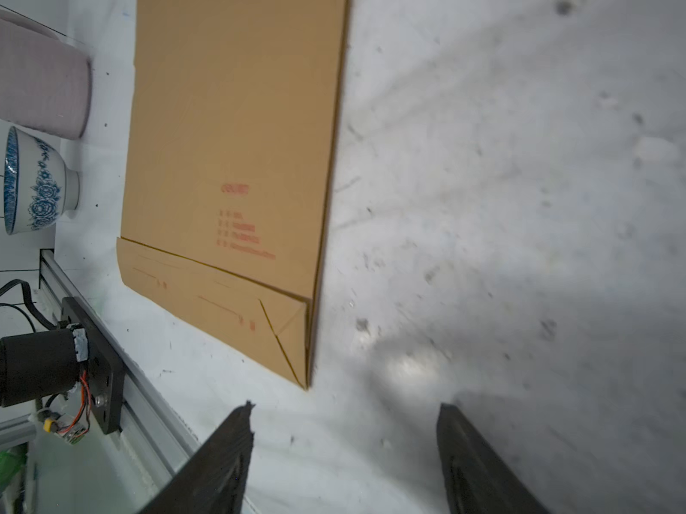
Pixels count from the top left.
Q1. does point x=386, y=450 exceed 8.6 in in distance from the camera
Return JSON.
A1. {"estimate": false}

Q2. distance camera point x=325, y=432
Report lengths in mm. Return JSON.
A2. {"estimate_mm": 129}

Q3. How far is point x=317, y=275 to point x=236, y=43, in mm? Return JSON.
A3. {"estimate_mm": 137}

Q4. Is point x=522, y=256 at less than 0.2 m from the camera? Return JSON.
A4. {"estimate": true}

